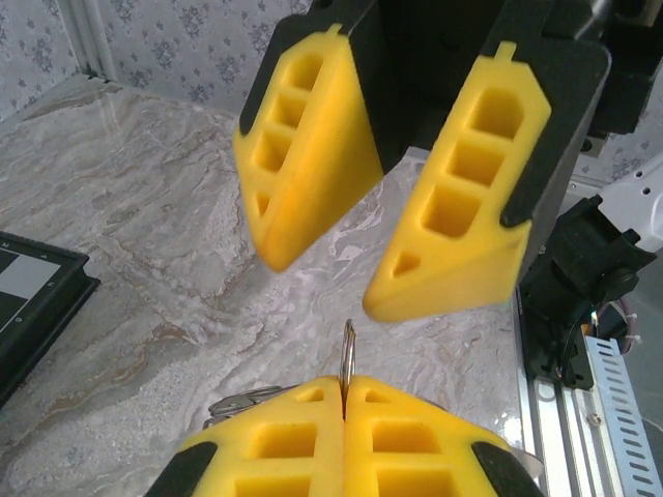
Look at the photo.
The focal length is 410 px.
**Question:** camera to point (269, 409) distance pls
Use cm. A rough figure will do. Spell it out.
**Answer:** seven centimetres

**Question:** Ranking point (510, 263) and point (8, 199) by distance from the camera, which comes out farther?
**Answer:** point (8, 199)

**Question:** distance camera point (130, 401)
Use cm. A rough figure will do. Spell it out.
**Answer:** thirty-five centimetres

